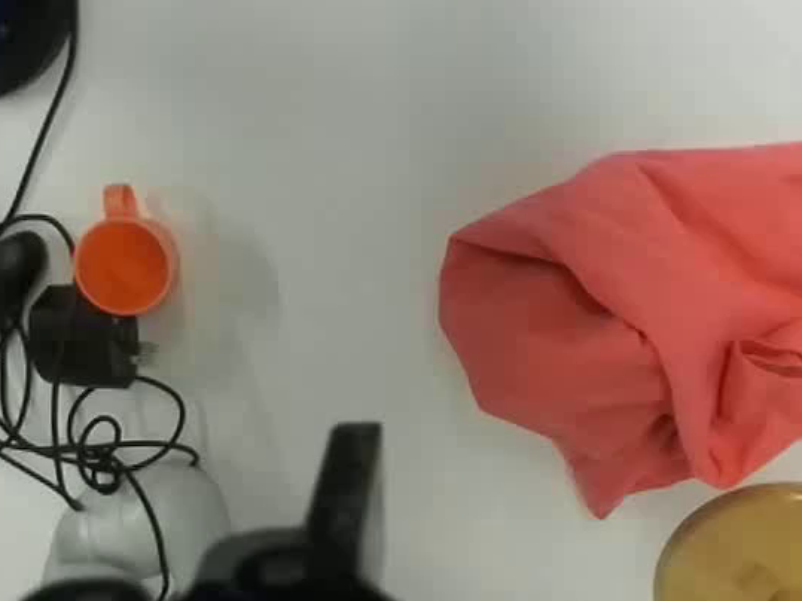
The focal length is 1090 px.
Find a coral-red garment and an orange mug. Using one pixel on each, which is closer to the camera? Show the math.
Coral-red garment: pixel (725, 293), depth: about 53.3 cm
Orange mug: pixel (128, 261), depth: about 66.5 cm
Depths: 53.3 < 66.5
Closer: coral-red garment
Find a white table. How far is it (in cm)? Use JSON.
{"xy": [338, 5], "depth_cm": 61.0}
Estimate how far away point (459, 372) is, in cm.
69.4
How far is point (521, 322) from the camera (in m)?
0.555
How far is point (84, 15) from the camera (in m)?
0.641
